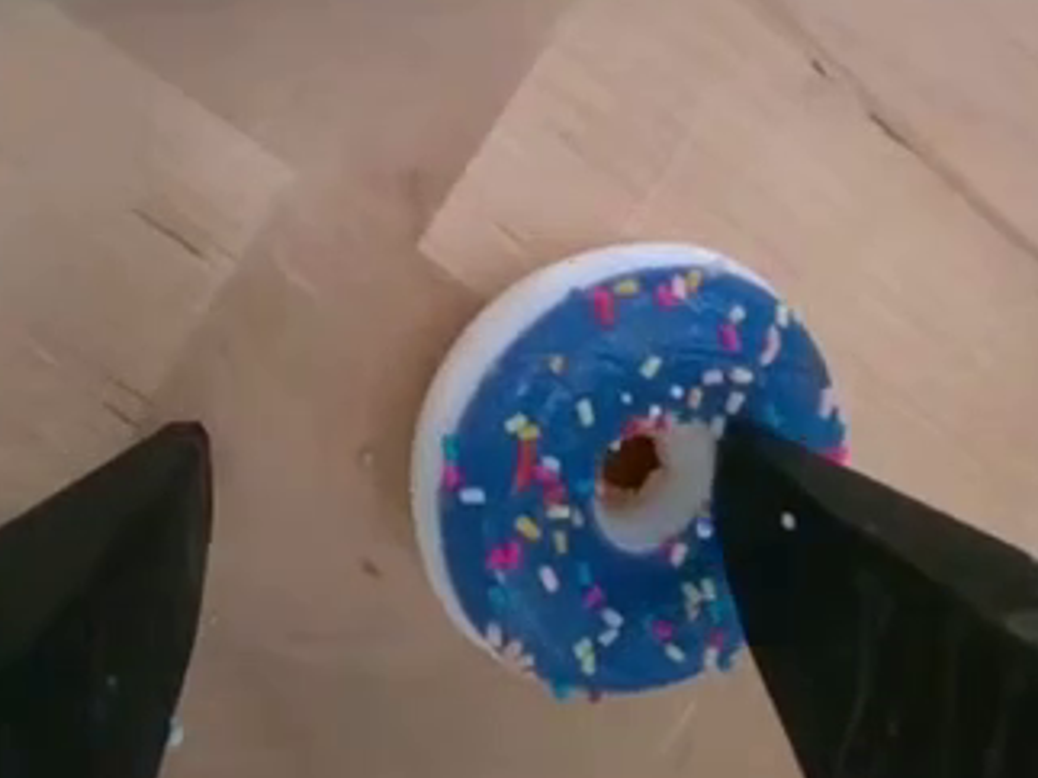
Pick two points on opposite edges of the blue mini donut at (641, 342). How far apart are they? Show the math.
Actual size ≈ 4.7 cm
Edges: (508, 662), (723, 259)
Size in pixels = √((723 − 508)² + (662 − 259)²) = 457 px
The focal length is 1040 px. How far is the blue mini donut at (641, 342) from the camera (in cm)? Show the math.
Depth = focal length × actual size / size in pixels = 1040 × 4.7 / 457 = 10.7 cm
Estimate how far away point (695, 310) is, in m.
0.106
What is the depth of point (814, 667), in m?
0.086
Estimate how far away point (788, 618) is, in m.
0.090
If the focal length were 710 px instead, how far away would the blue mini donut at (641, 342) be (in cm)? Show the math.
Depth = focal length × actual size / size in pixels = 710 × 4.7 / 457 = 7.3 cm
